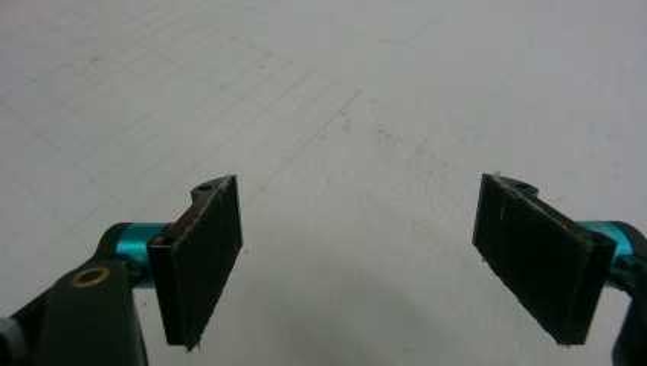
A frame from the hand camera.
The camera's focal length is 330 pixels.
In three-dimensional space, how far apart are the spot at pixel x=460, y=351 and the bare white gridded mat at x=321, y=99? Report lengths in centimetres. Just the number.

15.6

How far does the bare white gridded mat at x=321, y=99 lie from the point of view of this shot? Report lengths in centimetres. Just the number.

21.3

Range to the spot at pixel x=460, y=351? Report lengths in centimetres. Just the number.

12.4

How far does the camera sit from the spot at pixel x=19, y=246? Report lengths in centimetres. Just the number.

15.5

